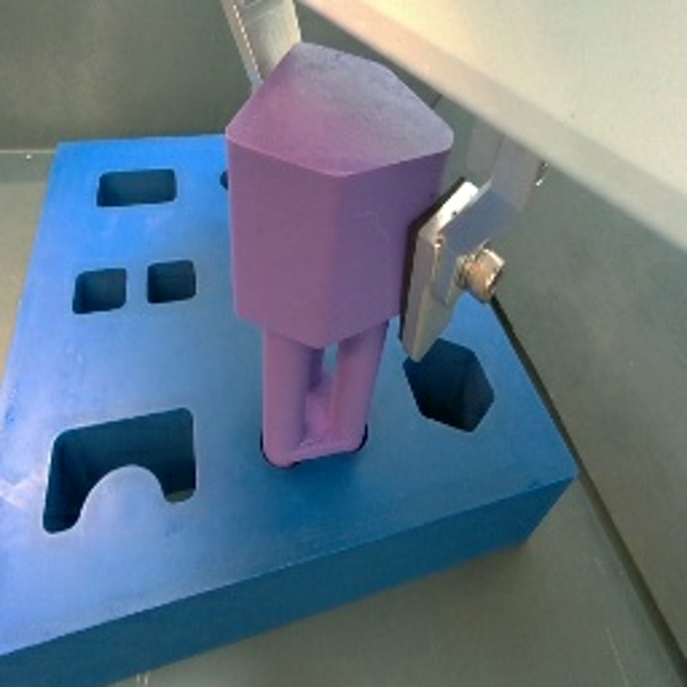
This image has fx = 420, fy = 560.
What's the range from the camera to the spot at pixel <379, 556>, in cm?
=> 16.7 centimeters.
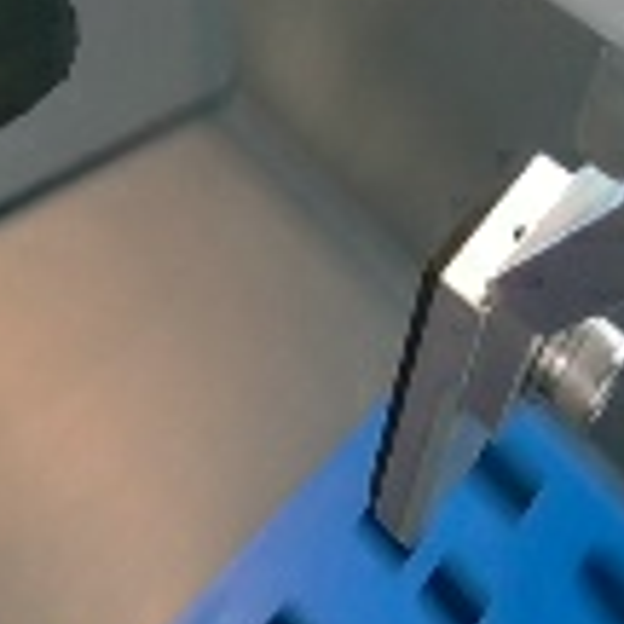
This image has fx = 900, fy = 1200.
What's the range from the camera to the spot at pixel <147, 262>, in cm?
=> 49.1 centimeters.
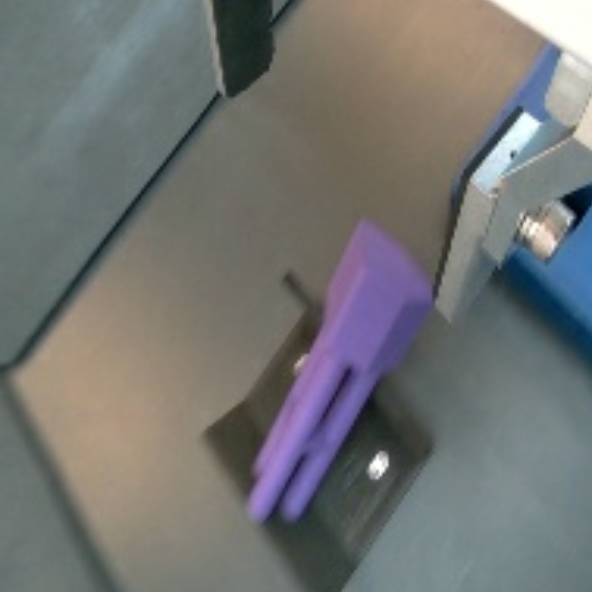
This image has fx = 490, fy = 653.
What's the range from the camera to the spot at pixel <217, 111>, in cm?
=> 43.4 centimeters.
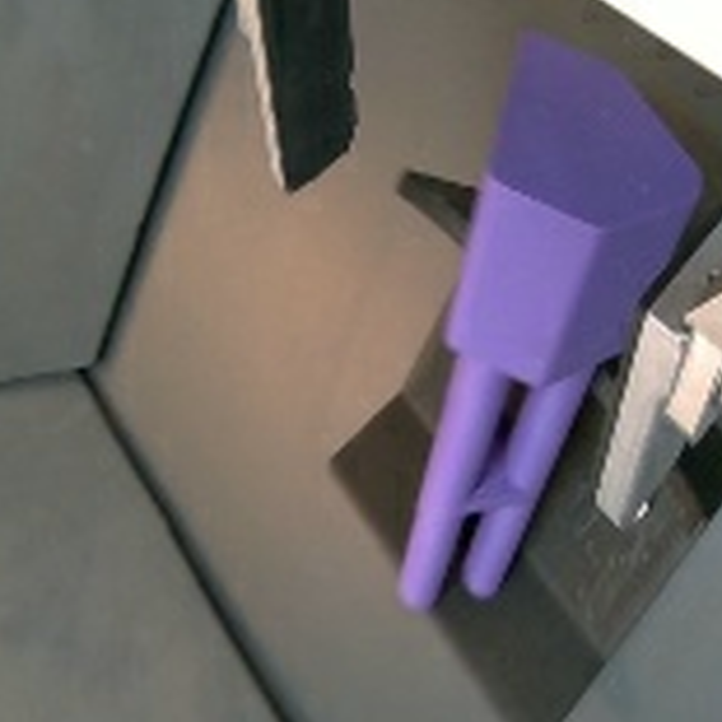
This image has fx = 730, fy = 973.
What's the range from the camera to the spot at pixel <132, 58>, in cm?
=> 38.1 centimeters.
